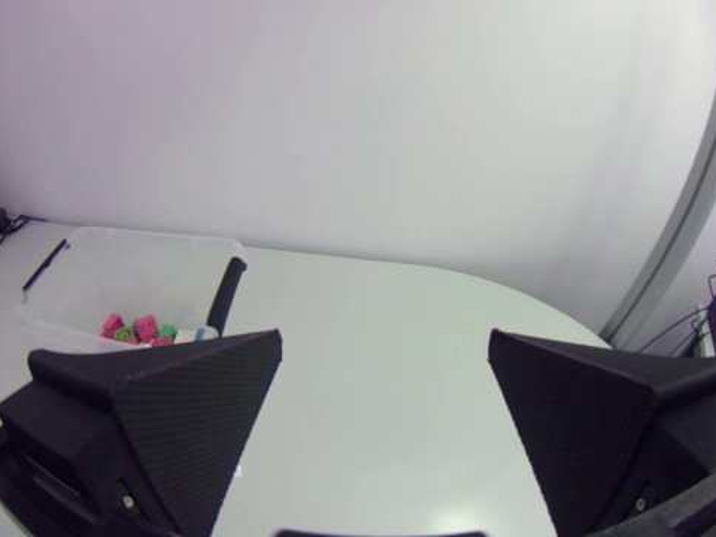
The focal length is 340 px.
What's the depth of pixel (175,99) in this frame?
A) 102 centimetres
B) 203 centimetres
C) 51 centimetres
D) 402 centimetres
C
closer to camera: pixel (151,15) or pixel (657,315)?
A) pixel (657,315)
B) pixel (151,15)
B
Compute the depth of the container at (121,269) in camera coordinates.
A) 40 centimetres
B) 82 centimetres
A
Could you check if pixel (134,114) is closer to the camera than 30 centimetres?
A) Yes
B) No
B
Would you say pixel (354,387) lies more than 90 centimetres from where the camera is?
A) No
B) Yes
A
